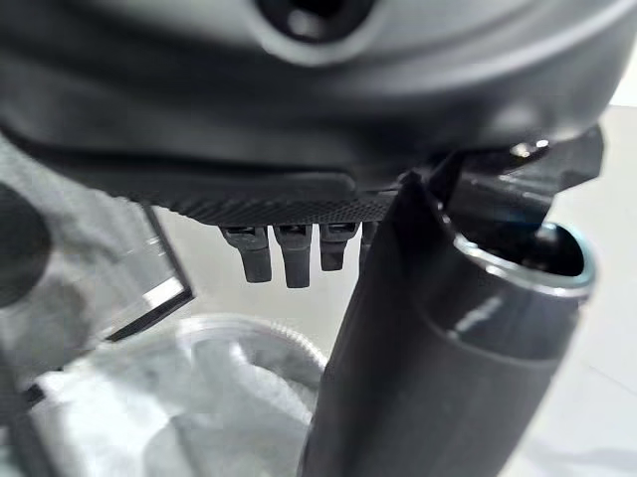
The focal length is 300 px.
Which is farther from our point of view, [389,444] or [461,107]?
[389,444]

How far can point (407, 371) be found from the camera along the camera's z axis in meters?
0.07

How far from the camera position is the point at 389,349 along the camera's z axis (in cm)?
7.1

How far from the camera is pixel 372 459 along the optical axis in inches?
3.21

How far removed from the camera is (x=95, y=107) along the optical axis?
49 mm

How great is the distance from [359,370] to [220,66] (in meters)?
0.07

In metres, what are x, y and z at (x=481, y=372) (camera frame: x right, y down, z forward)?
(0.030, 0.024, 0.060)

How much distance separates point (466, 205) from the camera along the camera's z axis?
0.06m

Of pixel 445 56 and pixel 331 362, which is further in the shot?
pixel 331 362

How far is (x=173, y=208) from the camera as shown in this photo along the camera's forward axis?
0.246 ft

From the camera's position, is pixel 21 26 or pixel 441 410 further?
pixel 441 410

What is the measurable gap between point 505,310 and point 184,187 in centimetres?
6.8

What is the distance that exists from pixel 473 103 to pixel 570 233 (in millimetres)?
38

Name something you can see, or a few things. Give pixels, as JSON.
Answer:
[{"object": "garment", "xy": [200, 398]}]

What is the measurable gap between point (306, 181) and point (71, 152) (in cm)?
4.3

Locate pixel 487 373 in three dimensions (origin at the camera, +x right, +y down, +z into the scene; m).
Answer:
(0.031, 0.024, 0.060)

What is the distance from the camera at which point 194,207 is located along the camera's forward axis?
7.4 cm

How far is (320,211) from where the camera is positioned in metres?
0.08
